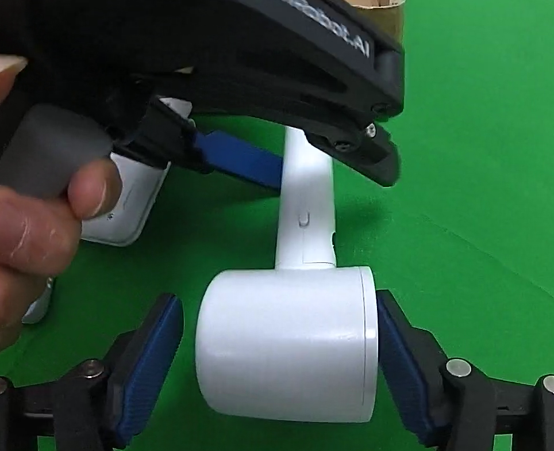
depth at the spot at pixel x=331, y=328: 10.0 cm
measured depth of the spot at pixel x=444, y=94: 21.3 cm
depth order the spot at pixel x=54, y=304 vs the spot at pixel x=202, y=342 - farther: the spot at pixel x=54, y=304
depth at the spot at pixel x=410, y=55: 24.2 cm
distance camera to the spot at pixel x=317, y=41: 6.2 cm
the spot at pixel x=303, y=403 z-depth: 9.9 cm
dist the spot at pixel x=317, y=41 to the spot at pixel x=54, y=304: 19.1 cm
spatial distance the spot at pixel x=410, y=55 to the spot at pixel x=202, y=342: 25.3 cm
